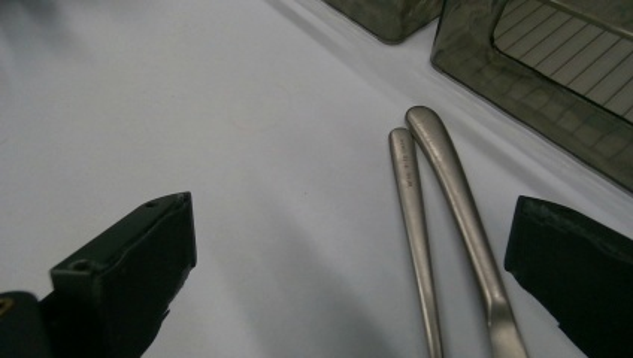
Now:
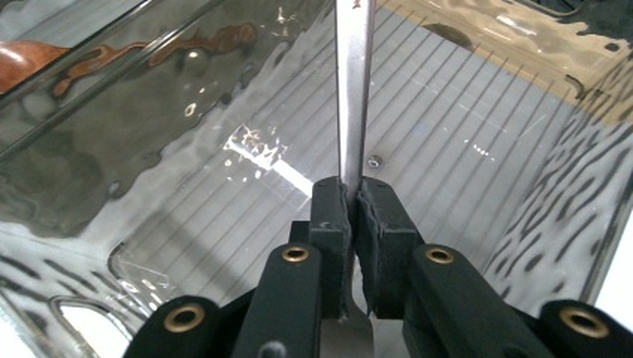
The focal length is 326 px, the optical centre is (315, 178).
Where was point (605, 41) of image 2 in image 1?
out of view
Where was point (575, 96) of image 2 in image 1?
out of view
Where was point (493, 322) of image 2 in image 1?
on the gripper
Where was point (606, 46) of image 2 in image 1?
out of view
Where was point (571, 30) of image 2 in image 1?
out of view
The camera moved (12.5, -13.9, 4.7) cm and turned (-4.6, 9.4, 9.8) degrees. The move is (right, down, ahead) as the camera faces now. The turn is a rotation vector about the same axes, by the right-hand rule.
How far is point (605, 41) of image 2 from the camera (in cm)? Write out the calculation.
Match in image 1: out of view, so can't triangulate
Estimated depth ~ 17.8 cm
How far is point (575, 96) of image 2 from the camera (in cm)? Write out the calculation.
Match in image 1: out of view, so can't triangulate
Estimated depth ~ 19.6 cm
